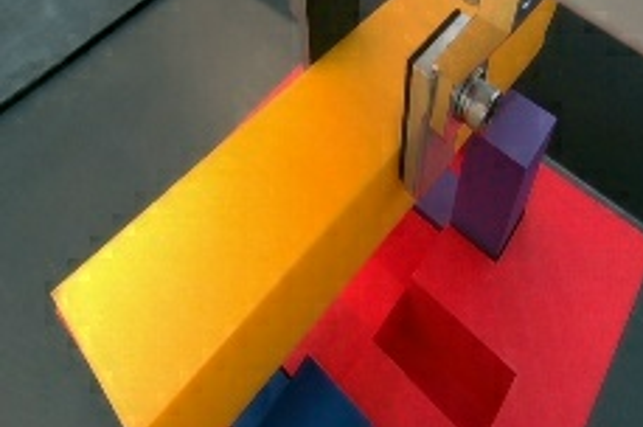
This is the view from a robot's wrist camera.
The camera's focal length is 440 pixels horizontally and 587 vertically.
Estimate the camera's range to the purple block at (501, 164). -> The purple block at (501, 164) sits about 20.0 centimeters away.
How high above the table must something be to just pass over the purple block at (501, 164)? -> It reaches 10.9 centimeters.
